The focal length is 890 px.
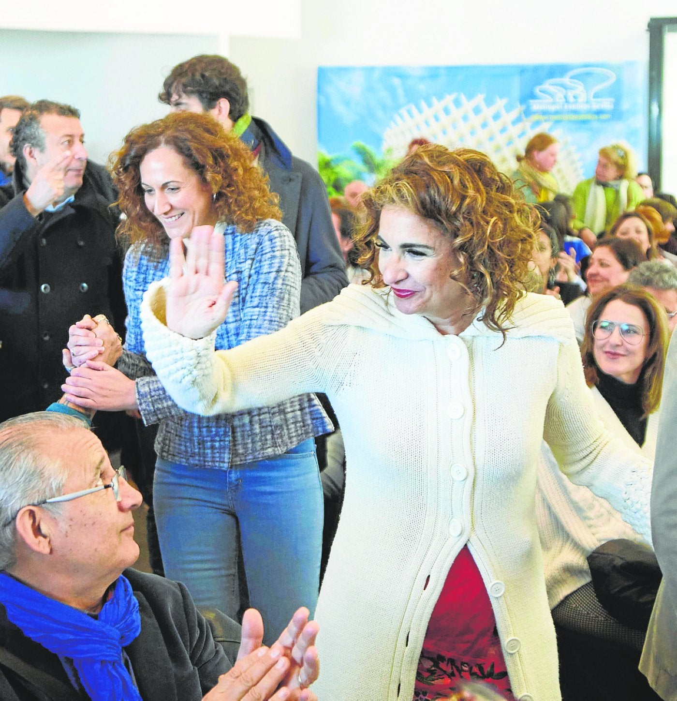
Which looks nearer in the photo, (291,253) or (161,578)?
(161,578)

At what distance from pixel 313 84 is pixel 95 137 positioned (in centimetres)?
256

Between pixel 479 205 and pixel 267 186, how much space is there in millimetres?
839

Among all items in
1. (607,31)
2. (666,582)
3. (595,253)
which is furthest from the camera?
(607,31)

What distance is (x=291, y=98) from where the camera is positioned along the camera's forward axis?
19.2ft

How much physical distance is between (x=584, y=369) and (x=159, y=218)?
1.53 metres

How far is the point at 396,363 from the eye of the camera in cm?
153

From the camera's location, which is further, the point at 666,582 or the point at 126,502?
the point at 126,502

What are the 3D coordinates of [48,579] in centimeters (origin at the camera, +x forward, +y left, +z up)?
(138, 45, -35)

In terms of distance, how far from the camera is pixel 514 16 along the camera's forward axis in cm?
588

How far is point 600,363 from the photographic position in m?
2.89

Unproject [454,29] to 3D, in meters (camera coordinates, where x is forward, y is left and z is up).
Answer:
(5.90, -0.77, 2.13)

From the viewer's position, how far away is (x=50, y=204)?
2.51m

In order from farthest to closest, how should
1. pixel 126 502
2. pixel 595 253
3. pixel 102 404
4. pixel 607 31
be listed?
pixel 607 31, pixel 595 253, pixel 102 404, pixel 126 502

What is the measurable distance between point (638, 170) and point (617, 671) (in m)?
4.08

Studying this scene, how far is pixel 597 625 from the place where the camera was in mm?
2299

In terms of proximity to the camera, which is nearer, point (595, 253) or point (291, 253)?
point (291, 253)

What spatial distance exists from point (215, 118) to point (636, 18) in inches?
175

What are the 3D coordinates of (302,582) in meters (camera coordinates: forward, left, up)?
(2.05, 0.08, -0.54)

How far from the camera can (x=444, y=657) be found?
5.03ft

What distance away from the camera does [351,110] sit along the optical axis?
5.78 metres

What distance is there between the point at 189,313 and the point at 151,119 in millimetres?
2528

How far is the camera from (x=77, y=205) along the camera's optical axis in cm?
261
